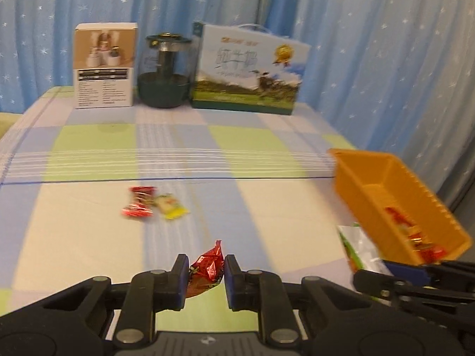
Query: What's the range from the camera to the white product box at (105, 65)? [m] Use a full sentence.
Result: The distance from the camera to the white product box at (105, 65) is 0.474 meters.
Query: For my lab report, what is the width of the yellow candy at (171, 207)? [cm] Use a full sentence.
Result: For the yellow candy at (171, 207), the width is 2.7 centimeters.
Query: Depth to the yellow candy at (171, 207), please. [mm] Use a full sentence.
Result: The depth of the yellow candy at (171, 207) is 328 millimeters.
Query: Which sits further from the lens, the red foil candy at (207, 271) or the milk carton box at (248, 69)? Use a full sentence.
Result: From the camera's viewpoint, the farther of the milk carton box at (248, 69) and the red foil candy at (207, 271) is the milk carton box.
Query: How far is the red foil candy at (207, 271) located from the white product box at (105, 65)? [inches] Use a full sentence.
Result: The distance of the red foil candy at (207, 271) from the white product box at (105, 65) is about 19.8 inches.
